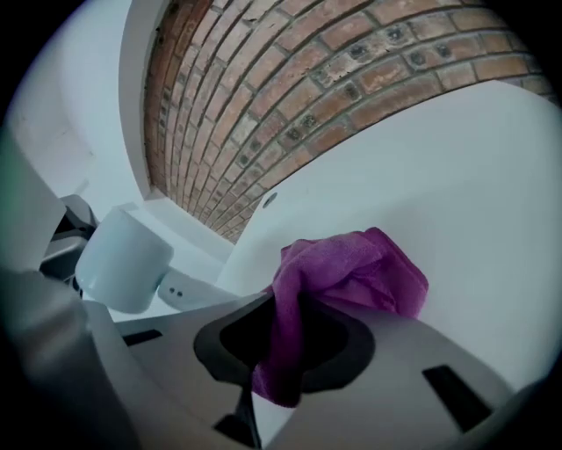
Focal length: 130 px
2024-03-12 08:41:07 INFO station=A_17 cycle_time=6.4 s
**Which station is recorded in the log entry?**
A_17

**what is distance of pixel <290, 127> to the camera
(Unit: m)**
0.304 m

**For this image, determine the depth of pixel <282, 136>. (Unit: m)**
0.332 m

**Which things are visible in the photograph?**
The photograph shows a purple cloth, a gripper, a white surface, a brick wall and a pale cylindrical object at the left.

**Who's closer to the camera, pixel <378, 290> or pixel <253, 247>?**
Pixel <378, 290>

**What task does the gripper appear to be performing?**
The gripper appears to be holding or manipulating a piece of fabric above a white surface.

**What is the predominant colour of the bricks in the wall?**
The bricks are predominantly reddish-brown.

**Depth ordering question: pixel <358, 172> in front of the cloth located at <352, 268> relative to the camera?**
No

